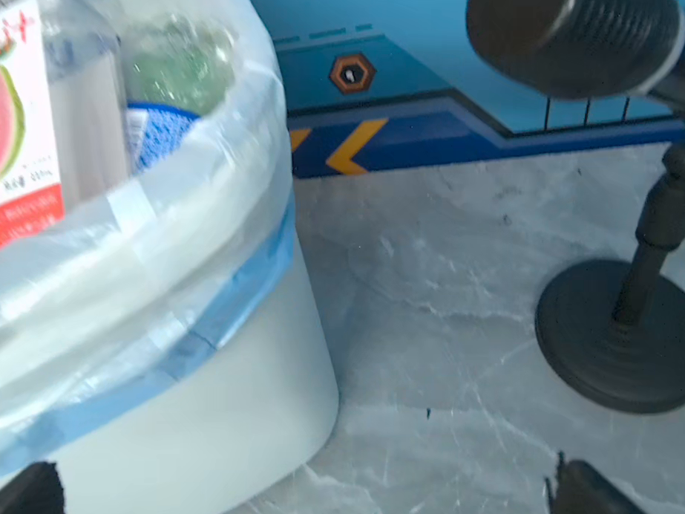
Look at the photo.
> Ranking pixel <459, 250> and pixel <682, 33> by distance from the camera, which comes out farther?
Pixel <459, 250>.
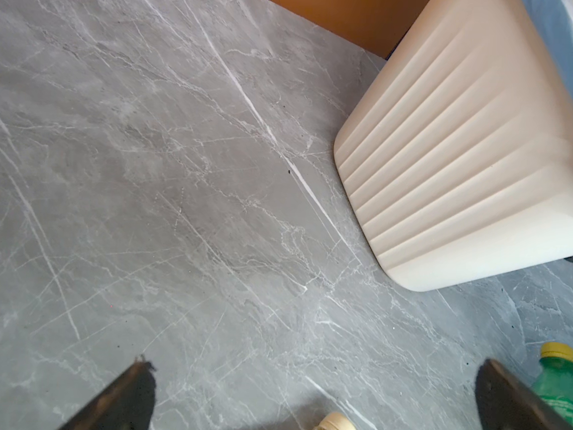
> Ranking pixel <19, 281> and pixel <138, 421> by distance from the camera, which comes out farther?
Pixel <19, 281>.
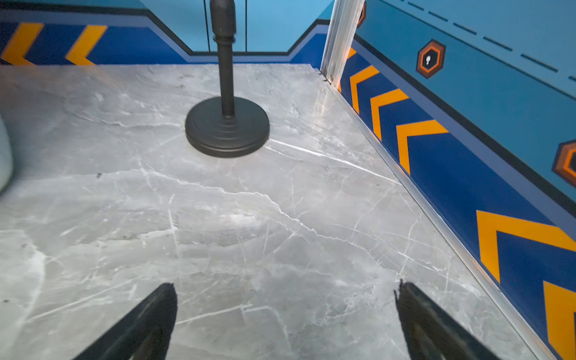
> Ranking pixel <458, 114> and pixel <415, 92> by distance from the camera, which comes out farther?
Pixel <415, 92>.
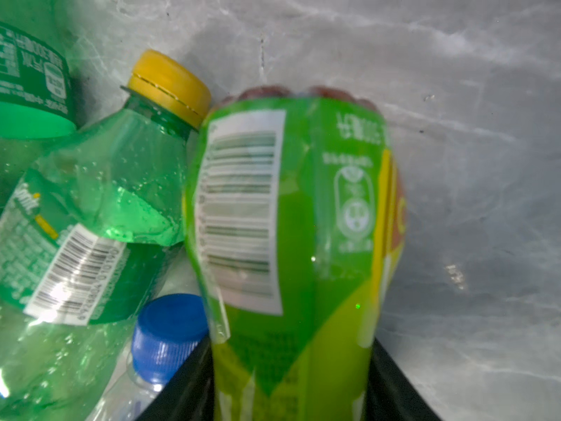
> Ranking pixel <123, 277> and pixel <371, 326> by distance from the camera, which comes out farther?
Pixel <123, 277>.
